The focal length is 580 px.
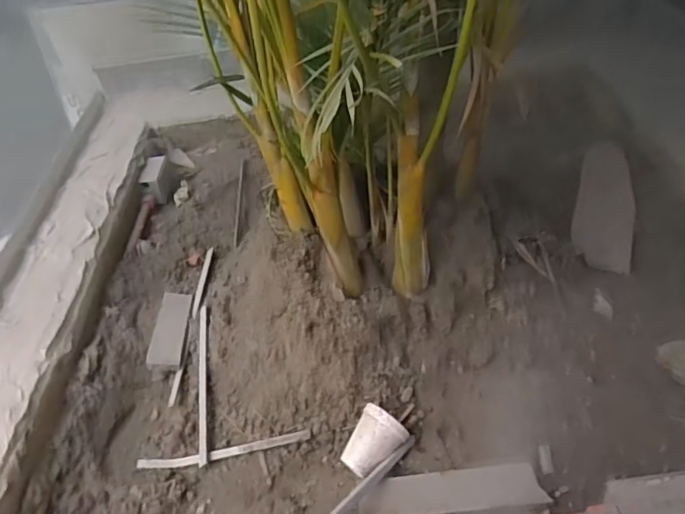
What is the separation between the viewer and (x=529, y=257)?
3.489ft

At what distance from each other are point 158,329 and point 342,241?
0.44 metres

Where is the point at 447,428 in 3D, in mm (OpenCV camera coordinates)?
(167, 272, 924)

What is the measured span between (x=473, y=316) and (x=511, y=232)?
0.591 feet

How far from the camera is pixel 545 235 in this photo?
1.11m

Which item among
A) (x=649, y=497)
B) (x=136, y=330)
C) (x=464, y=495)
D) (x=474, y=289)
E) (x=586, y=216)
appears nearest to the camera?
(x=649, y=497)

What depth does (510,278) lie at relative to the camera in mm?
1032

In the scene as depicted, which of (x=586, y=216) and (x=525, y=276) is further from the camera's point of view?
(x=586, y=216)

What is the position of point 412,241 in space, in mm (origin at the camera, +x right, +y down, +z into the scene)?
(114, -25, 955)

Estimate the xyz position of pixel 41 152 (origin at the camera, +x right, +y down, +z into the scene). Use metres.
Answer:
(-1.213, -0.421, 2.348)

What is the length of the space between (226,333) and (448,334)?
0.41 m

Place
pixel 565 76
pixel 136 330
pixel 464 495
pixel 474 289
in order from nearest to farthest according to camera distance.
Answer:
pixel 464 495, pixel 474 289, pixel 136 330, pixel 565 76

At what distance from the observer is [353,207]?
1.09 m

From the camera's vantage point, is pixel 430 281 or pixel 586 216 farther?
pixel 586 216

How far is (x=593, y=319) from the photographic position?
41.84 inches

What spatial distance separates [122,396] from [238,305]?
260 mm

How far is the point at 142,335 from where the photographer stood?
44.32 inches

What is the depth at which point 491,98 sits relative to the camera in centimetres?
104.2

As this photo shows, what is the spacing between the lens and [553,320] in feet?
3.42

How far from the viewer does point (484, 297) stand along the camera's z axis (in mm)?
1010

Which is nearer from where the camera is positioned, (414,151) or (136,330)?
(414,151)

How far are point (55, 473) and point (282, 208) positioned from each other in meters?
0.57

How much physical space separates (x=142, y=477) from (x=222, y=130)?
0.99 metres
